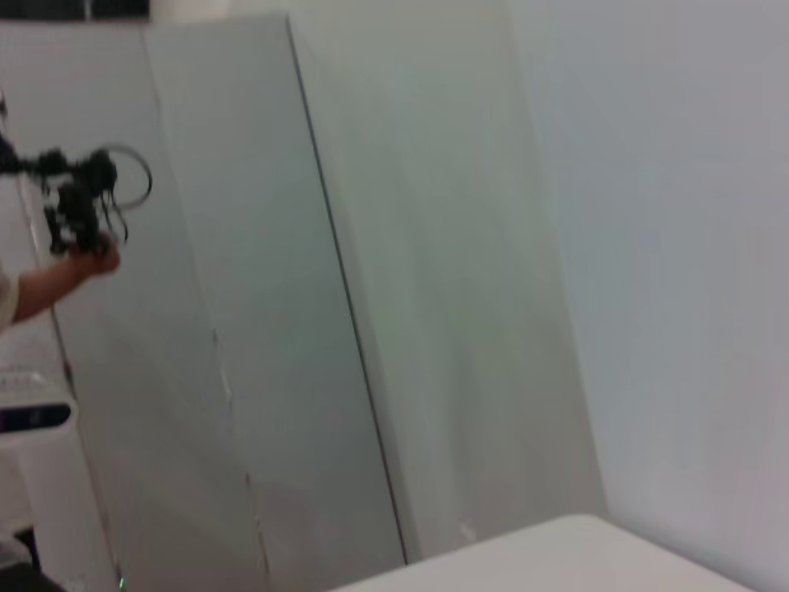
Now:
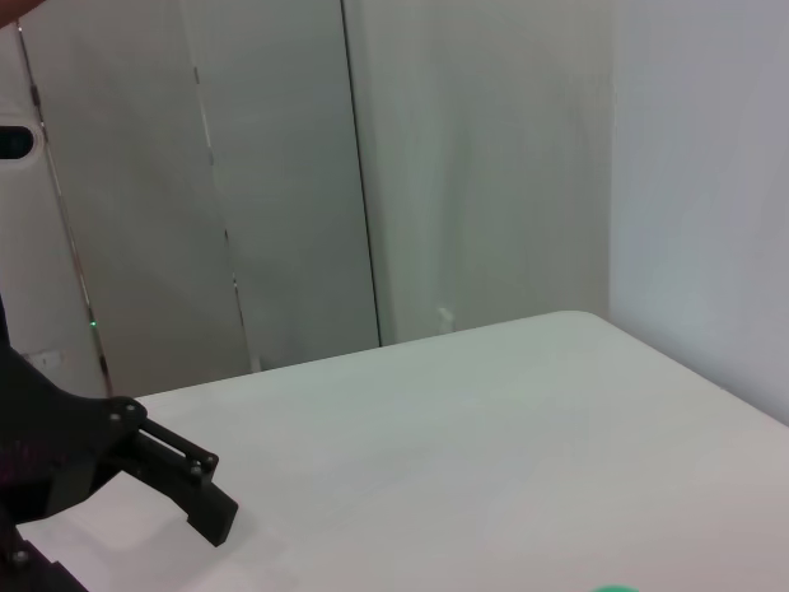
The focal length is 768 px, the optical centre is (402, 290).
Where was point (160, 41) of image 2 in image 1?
[181, 307]
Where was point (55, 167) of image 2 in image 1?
[85, 431]
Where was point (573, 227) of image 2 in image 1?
[563, 431]
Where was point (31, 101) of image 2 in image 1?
[64, 376]
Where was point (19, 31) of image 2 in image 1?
[55, 313]
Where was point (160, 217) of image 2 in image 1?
[184, 466]
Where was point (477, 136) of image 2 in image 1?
[468, 358]
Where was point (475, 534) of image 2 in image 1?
out of view
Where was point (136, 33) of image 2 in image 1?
[159, 303]
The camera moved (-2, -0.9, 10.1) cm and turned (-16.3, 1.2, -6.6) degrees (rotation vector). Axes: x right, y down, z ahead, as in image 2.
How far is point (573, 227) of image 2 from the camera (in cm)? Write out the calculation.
In image 1: (563, 431)
Lens distortion: small
With the camera's turn undone = (563, 431) rotated by (16.3, -1.2, 6.6) degrees = (540, 227)
Shift in x = 540 − 573 = -33 px
Pixels from centre = 540 − 402 = 138 px
Depth = (focal length × move right − pixels from centre × move ahead) / shift = (768 × (-2) − 138 × 10.1) / (-33) = (-1536 − 1393.8) / (-33) = -2929.8 / (-33) = 88.8 cm
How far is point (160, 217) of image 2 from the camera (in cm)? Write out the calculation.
In image 1: (184, 466)
Lens distortion: small
With the camera's turn undone = (184, 466) rotated by (16.3, -1.2, 6.6) degrees = (165, 219)
Shift in x = 165 − 160 = 5 px, too small to triangulate
Estimated depth ≈ 163.7 cm
